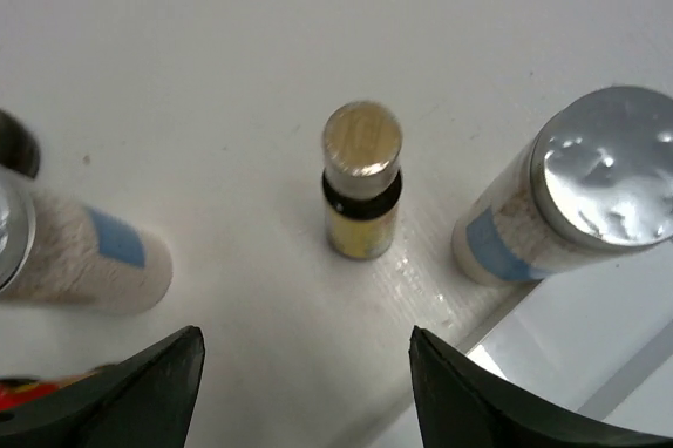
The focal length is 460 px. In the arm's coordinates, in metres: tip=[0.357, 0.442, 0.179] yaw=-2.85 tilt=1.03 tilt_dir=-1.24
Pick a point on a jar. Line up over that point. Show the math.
Jar: at (604, 184)
Going straight down, the gripper lands at: (332, 347)
Gap right in the image ≈ 0.101 m
Gap up in the image ≈ 0.053 m
Image right, in the arm's axes = (cos(yaw), sin(yaw)) = (cos(-2.85), sin(-2.85)) = (-0.958, -0.287)
Image up, in the arm's axes = (-sin(yaw), cos(yaw)) = (0.287, -0.958)
Move = gap right × image right + gap up × image up = 0.101 × (-0.958, -0.287) + 0.053 × (0.287, -0.958) = (-0.082, -0.080) m
New position = tip + move = (0.357, 0.442) + (-0.082, -0.080) = (0.275, 0.362) m
Distance to move = √((-0.082)² + (-0.080)²) = 0.115 m
Lined up before moving (within 0.02 m)? 0.115 ≥ 0.02, so no
